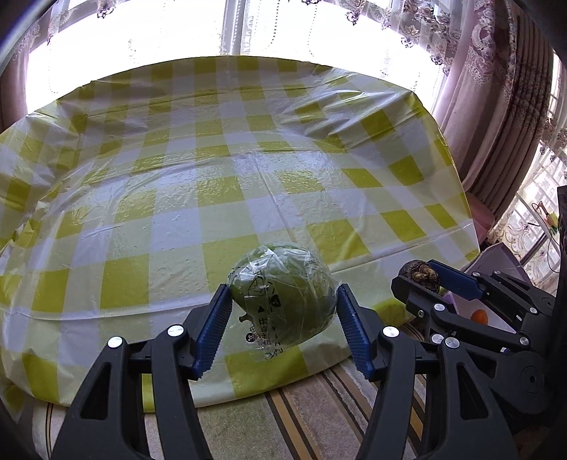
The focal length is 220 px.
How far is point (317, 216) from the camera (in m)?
0.255
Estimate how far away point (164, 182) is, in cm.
26.6
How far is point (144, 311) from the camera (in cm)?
15.0
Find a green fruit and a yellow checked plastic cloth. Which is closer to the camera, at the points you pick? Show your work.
Green fruit: pixel (284, 288), depth: about 9.6 cm
Yellow checked plastic cloth: pixel (136, 187), depth: about 25.3 cm
Depths: 9.6 < 25.3
Closer to the camera: green fruit
